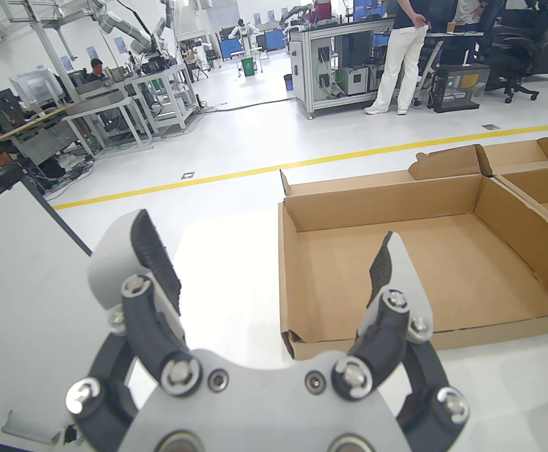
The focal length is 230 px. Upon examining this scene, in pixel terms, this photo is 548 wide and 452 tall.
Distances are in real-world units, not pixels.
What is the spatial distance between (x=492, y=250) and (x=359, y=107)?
3.114 meters

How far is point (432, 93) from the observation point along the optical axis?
2548 mm

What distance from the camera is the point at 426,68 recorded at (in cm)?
247.3

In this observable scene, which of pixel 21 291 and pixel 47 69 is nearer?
pixel 21 291

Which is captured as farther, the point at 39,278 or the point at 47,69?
the point at 47,69

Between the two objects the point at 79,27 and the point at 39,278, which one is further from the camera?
the point at 79,27

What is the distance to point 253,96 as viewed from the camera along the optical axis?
3.981 metres

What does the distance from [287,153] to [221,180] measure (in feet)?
2.369

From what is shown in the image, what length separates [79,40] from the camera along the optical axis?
3.598 meters

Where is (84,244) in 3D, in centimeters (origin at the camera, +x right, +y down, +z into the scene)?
(-43.7, 4.3, 49.6)

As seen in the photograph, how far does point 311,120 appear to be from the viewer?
2804mm

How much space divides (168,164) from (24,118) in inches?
86.88

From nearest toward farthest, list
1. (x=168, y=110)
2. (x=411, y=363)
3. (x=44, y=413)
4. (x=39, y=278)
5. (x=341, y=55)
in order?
1. (x=411, y=363)
2. (x=44, y=413)
3. (x=39, y=278)
4. (x=341, y=55)
5. (x=168, y=110)

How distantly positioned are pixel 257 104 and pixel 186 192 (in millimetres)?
2335

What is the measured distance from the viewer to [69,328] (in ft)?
1.368

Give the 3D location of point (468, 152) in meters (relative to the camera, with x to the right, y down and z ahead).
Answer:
(0.323, -0.122, 0.369)

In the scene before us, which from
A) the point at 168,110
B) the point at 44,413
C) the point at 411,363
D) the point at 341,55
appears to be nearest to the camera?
the point at 411,363

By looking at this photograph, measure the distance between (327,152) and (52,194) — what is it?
327.2 centimetres

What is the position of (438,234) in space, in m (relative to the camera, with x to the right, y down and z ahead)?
(0.253, 0.013, 0.350)

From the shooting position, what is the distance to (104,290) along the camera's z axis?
8.2 centimetres

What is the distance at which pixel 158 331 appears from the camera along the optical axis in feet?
0.235

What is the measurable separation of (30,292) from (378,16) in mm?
3513

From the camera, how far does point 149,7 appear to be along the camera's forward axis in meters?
3.918
